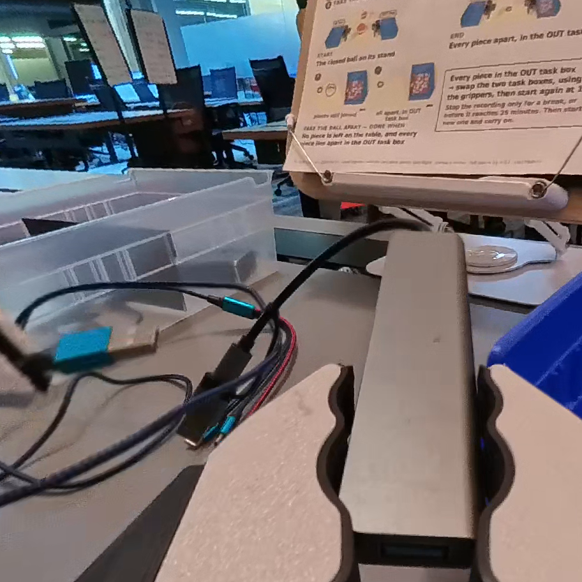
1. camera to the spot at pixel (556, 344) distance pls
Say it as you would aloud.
one hundred eighty millimetres
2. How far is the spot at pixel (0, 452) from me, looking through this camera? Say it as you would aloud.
three hundred forty-seven millimetres
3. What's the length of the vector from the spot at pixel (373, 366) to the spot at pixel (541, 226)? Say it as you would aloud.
four hundred millimetres
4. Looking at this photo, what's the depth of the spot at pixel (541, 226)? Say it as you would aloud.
four hundred fifty-six millimetres
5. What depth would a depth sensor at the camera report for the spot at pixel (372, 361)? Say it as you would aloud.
one hundred twenty-eight millimetres
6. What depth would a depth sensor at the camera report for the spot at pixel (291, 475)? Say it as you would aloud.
eighty-eight millimetres
